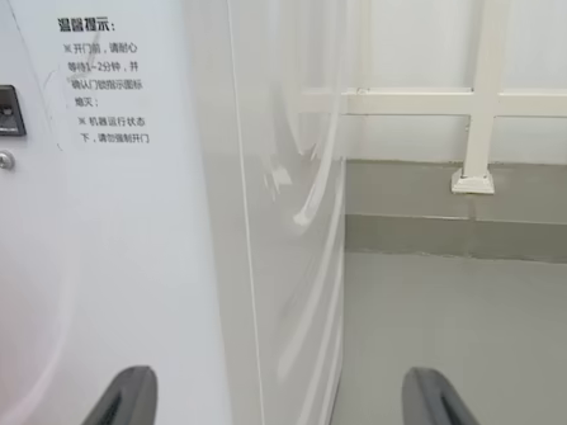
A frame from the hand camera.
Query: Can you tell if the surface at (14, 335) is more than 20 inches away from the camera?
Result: Nope
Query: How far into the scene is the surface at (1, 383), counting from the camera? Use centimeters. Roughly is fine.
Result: It's roughly 34 centimeters from the lens.
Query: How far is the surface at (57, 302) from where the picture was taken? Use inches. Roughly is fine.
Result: Around 12 inches.
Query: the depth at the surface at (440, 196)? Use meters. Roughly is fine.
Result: Estimated at 1.07 meters.
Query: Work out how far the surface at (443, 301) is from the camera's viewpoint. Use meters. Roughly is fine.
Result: The camera is 0.95 meters from the surface at (443, 301).
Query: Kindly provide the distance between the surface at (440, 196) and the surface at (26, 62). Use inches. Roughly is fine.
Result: Roughly 35 inches.
